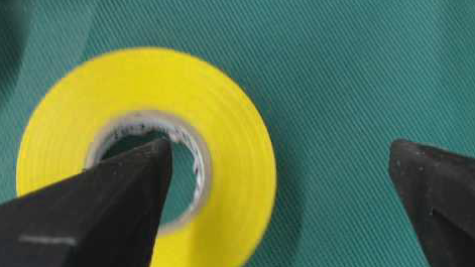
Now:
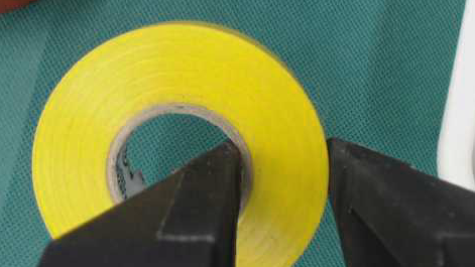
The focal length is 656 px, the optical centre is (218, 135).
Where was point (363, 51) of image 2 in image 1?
[430, 10]
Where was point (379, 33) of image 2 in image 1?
out of view
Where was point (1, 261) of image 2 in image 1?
hidden
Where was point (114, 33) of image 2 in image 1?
out of view
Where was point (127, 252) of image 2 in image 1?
on the gripper
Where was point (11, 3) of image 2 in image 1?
out of view
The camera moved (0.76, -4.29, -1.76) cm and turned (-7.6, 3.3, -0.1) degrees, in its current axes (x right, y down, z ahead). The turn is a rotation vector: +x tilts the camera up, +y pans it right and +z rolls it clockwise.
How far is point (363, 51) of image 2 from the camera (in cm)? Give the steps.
In image 1: (430, 10)
Lens distortion: small
With the camera's turn undone = (430, 10) rotated by (7.6, -3.3, 0.1) degrees = (396, -80)
Parallax in y = -80 - 51 = -131 px
Pixels from centre = -80 - 135 = -215 px
Depth = (focal length · move down - pixels from centre · move ahead) / parallax = (656 · (-4.29) - (-215) · (-1.76)) / (-131) = (-2814.24 - 378.4) / (-131) = -3192.64 / (-131) = 24.4 cm
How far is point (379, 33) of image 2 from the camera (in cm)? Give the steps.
In image 1: out of view, so can't triangulate
Estimated depth ≈ 24.5 cm
